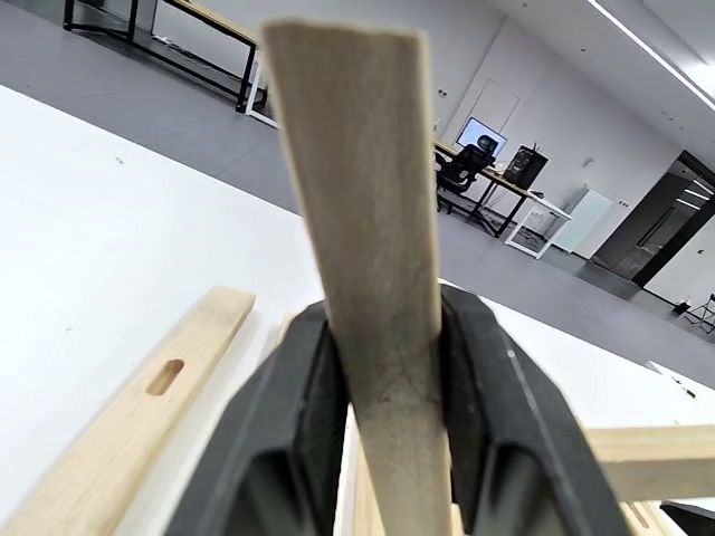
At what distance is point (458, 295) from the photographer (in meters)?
0.078

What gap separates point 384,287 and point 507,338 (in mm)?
26

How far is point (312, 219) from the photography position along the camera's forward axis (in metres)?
0.061

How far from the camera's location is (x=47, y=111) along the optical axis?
16.74 inches

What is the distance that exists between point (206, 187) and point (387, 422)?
482 millimetres

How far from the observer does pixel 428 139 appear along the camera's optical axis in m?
0.059

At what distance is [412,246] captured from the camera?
63mm

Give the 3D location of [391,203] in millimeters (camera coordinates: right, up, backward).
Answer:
(4, 15, -60)

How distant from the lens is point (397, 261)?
6.3cm

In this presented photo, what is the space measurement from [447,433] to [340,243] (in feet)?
0.167

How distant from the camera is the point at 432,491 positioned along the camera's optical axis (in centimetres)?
9.1

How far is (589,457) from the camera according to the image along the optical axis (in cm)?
5.0

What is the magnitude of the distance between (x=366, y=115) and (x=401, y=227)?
0.063 feet

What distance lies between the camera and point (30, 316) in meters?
0.225

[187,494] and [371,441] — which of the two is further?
[371,441]

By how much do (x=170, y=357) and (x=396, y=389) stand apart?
0.745 feet

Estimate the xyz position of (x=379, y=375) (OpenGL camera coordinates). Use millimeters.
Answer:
(2, -20, -73)

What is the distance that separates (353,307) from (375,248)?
0.50 inches

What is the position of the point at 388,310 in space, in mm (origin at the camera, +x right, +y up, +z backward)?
(3, -5, -66)

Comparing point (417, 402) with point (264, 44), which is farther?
point (417, 402)
